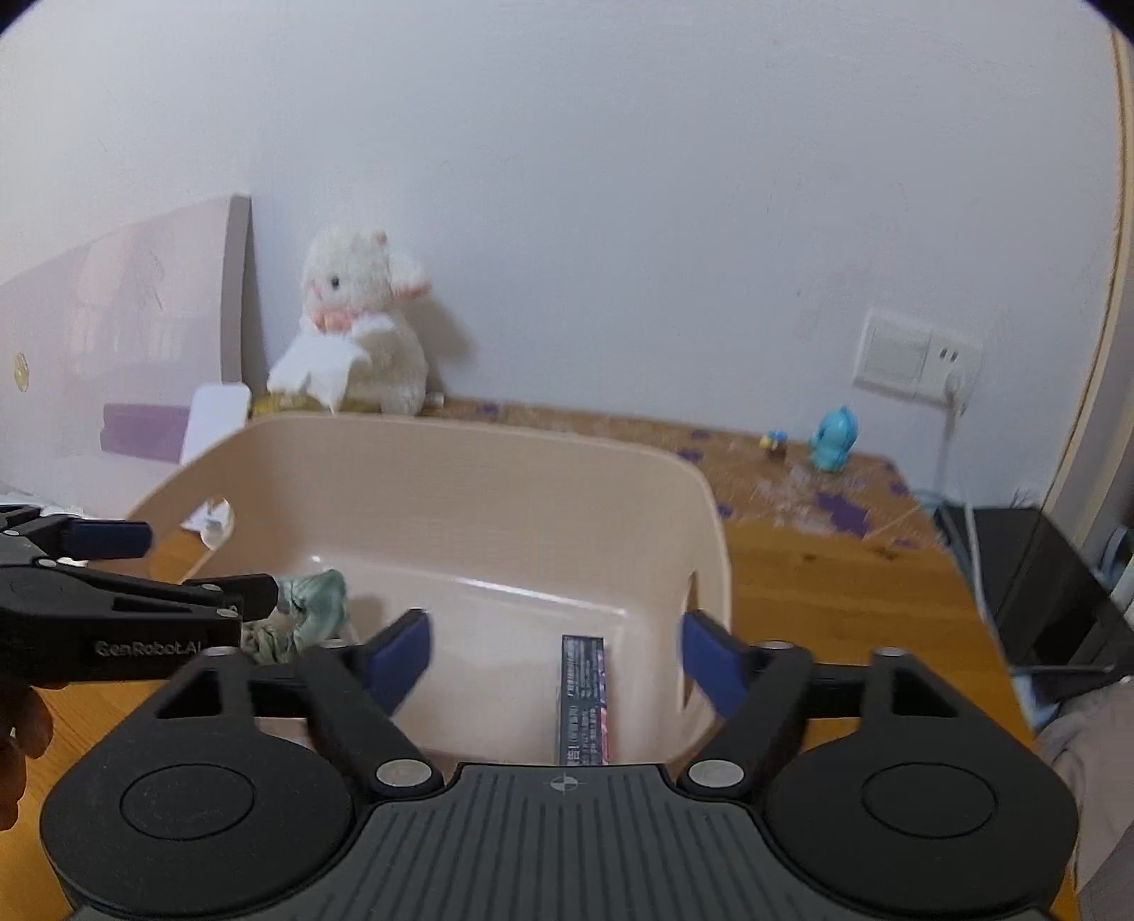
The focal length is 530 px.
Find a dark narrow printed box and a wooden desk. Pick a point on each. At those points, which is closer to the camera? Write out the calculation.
Dark narrow printed box: pixel (584, 697), depth ≈ 26.3 cm
Wooden desk: pixel (814, 567), depth ≈ 40.2 cm
Compare the depths: 26.3 < 40.2
Closer: dark narrow printed box
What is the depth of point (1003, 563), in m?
0.455
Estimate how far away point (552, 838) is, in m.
0.048
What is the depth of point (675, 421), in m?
0.627
